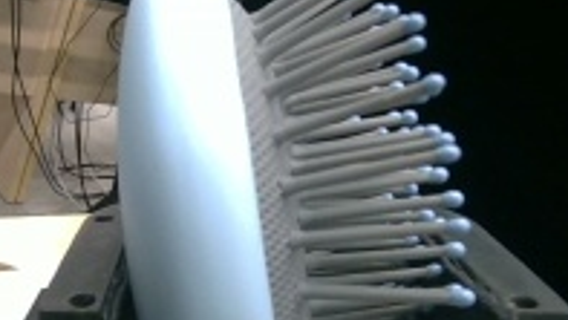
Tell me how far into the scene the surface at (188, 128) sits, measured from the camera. around 7.3 centimetres
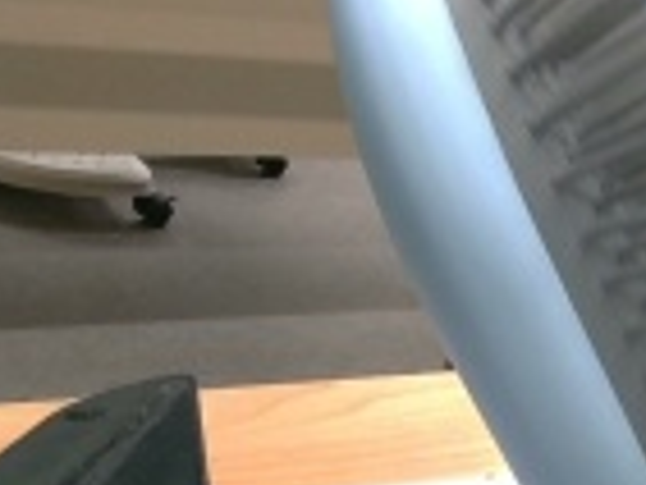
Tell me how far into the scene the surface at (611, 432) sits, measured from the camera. around 9.7 centimetres
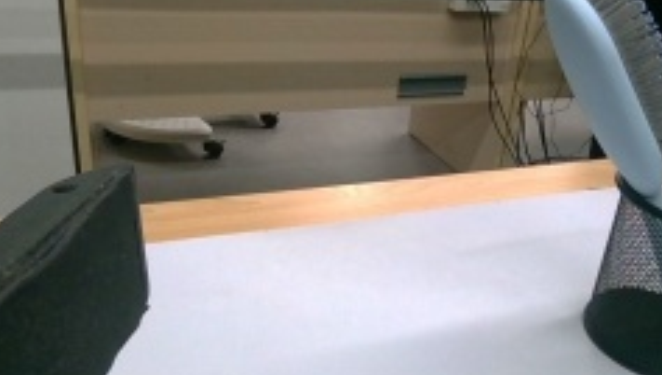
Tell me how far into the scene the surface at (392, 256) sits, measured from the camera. around 42.8 centimetres
